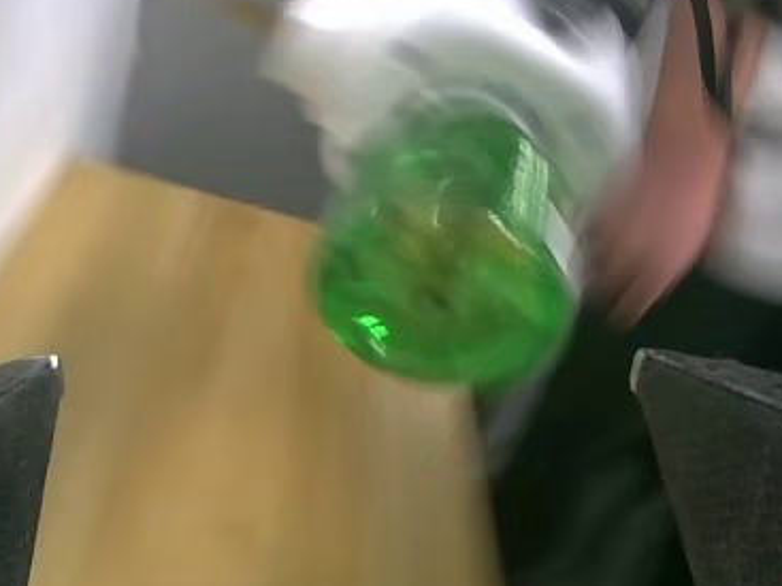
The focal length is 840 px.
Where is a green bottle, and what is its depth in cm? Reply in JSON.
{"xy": [446, 275], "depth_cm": 14.4}
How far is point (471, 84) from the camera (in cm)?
15.1
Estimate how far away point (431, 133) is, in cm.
14.6
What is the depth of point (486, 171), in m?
0.141
